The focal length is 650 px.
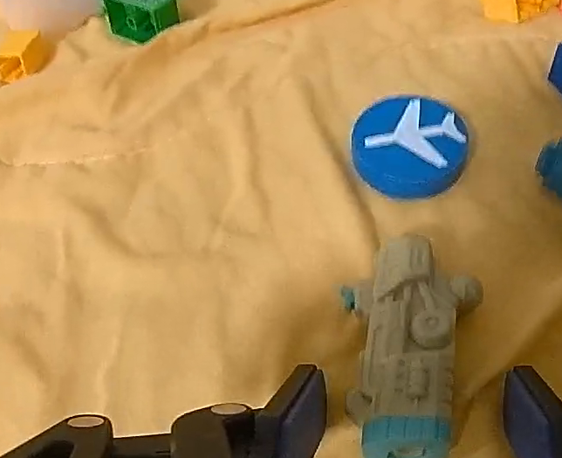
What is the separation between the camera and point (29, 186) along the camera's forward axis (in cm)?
21.8

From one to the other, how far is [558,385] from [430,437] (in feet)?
0.143

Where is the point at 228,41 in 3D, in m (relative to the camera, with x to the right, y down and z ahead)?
(-0.023, -0.076, 0.259)

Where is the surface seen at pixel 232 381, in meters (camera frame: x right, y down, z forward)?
(-0.014, 0.040, 0.171)

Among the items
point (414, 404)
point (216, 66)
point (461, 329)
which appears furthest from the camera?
point (216, 66)

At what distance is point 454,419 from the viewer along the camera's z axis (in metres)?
0.154

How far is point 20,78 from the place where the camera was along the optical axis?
26.0cm

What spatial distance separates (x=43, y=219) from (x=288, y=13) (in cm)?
13.6

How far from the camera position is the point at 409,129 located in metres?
0.210

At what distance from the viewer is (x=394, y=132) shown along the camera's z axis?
0.688ft

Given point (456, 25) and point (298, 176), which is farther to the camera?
point (456, 25)

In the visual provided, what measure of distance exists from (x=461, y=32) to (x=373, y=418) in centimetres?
17.3

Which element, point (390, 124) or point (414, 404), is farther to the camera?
point (390, 124)

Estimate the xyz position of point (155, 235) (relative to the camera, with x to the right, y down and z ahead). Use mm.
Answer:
(-40, 2, 202)

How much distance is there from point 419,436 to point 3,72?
0.228m

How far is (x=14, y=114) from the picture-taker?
0.241 m

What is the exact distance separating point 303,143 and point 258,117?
2.1 cm

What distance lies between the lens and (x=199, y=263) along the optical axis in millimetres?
195

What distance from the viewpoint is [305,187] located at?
0.209 m

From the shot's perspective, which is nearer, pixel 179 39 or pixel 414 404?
pixel 414 404

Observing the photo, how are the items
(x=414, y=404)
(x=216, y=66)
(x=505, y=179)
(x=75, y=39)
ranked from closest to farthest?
(x=414, y=404) < (x=505, y=179) < (x=216, y=66) < (x=75, y=39)

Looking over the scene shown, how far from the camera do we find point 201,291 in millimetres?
189
